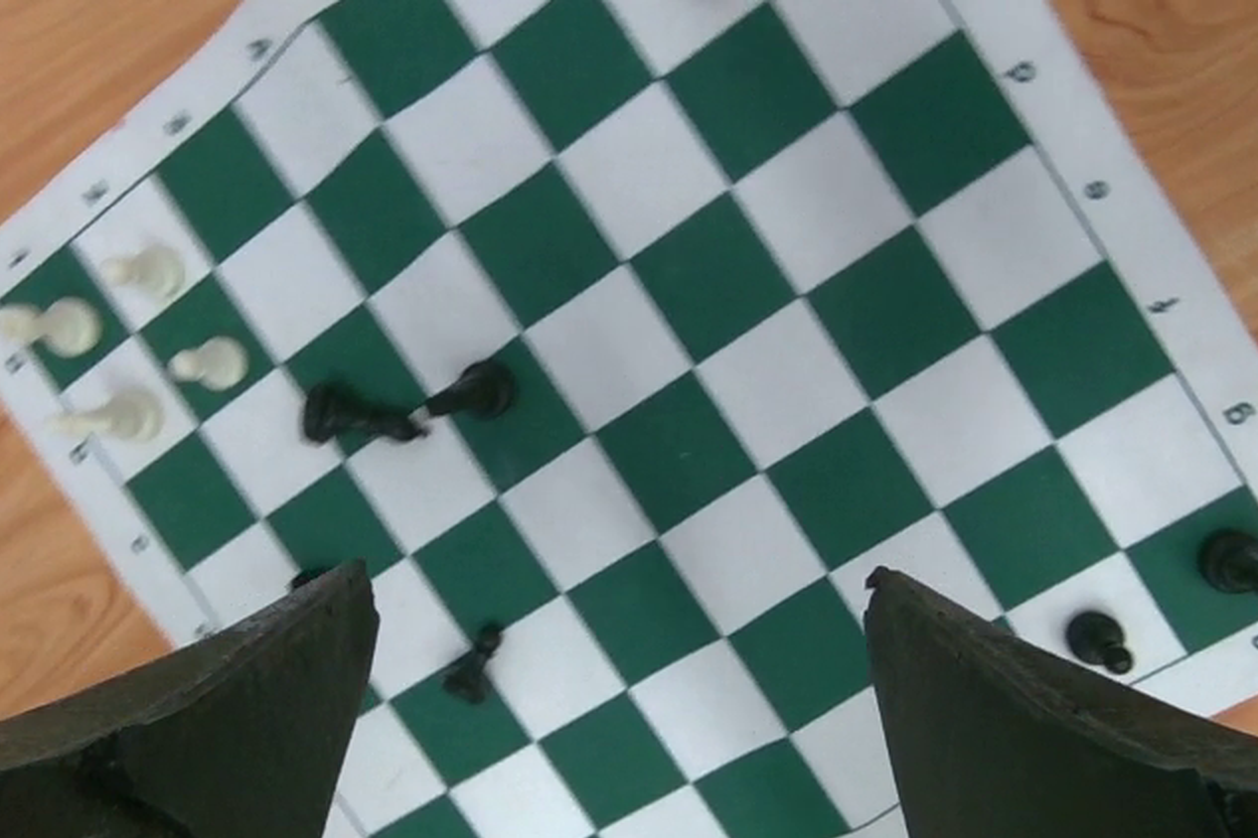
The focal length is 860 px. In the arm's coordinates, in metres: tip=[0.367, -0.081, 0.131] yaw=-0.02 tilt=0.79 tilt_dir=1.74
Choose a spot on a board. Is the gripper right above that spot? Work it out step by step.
Board: at (789, 223)
Where the gripper would land: (691, 499)
Offset right in the picture ~ 0.026 m
Offset up in the picture ~ 0.081 m
Picture right, in the arm's axes = (cos(yaw), sin(yaw)) = (cos(-0.02), sin(-0.02)) = (1.000, -0.020)
Picture up, in the arm's axes = (-sin(yaw), cos(yaw)) = (0.020, 1.000)
Move = offset right * picture right + offset up * picture up = 0.026 * (1.000, -0.020) + 0.081 * (0.020, 1.000) = (0.028, 0.080) m
Target = tip + move = (0.367, -0.081) + (0.028, 0.080) = (0.395, -0.001) m
Distance to move = sqrt(0.028**2 + 0.080**2) = 0.085 m
Lined up (within 0.02 m)? 0.085 >= 0.02, so no
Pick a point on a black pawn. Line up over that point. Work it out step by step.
Black pawn: at (1094, 634)
Where the gripper would land: (691, 499)
Offset right in the picture ~ 0.117 m
Offset up in the picture ~ -0.036 m
Picture right, in the arm's axes = (cos(yaw), sin(yaw)) = (cos(-0.02), sin(-0.02)) = (1.000, -0.020)
Picture up, in the arm's axes = (-sin(yaw), cos(yaw)) = (0.020, 1.000)
Move = offset right * picture right + offset up * picture up = 0.117 * (1.000, -0.020) + (-0.036) * (0.020, 1.000) = (0.116, -0.038) m
Target = tip + move = (0.367, -0.081) + (0.116, -0.038) = (0.483, -0.119) m
Distance to move = sqrt(0.116**2 + (-0.038)**2) = 0.122 m
Lined up already (within 0.02 m)? 0.122 >= 0.02, so no
